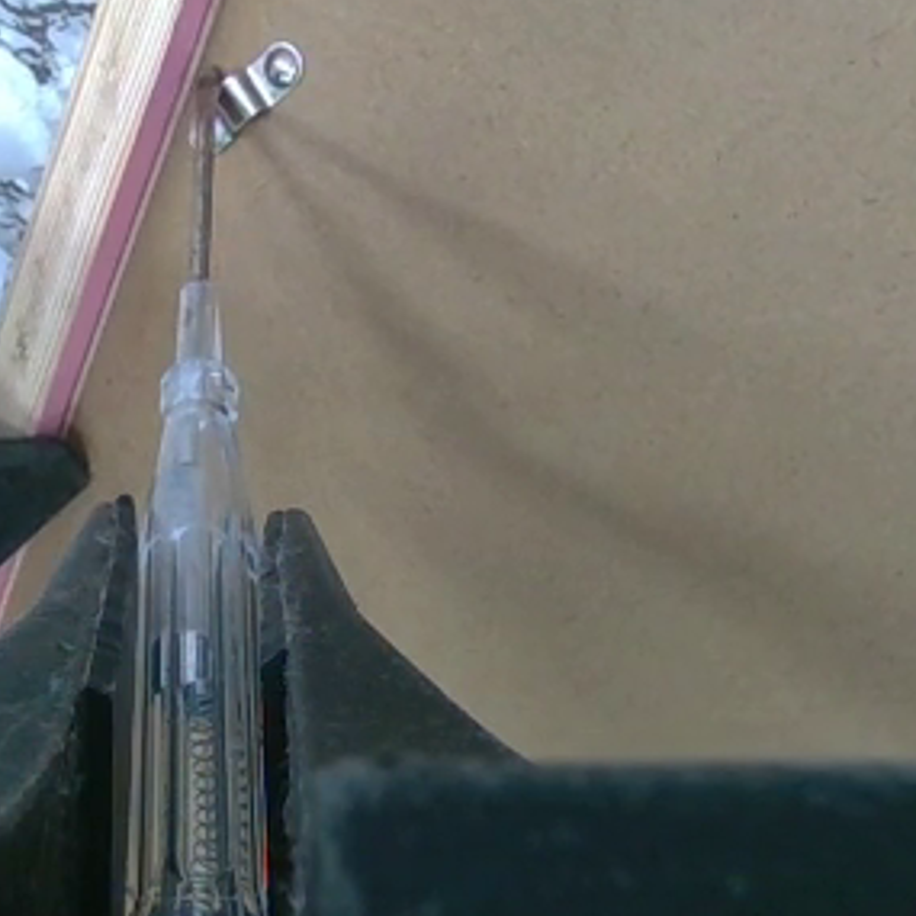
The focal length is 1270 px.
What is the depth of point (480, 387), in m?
0.19
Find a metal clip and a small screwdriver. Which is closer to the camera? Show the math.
Metal clip: pixel (252, 88), depth ≈ 19.9 cm
Small screwdriver: pixel (194, 914), depth ≈ 9.9 cm
Comparison: 9.9 < 19.9
Closer: small screwdriver
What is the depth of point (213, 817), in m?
0.10
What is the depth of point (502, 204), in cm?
18.2
